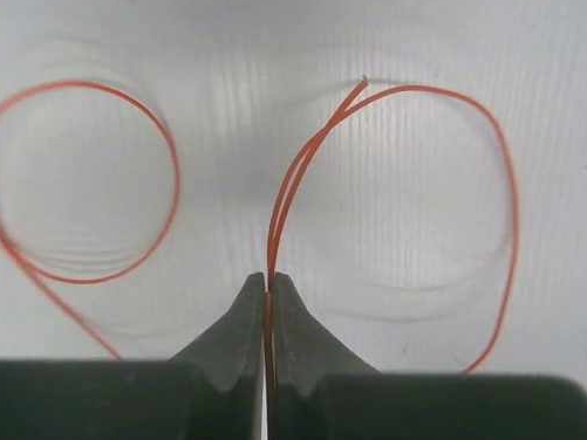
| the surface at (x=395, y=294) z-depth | 9.4 in. |
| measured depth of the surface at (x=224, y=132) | 8.4 in. |
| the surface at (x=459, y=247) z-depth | 9.1 in. |
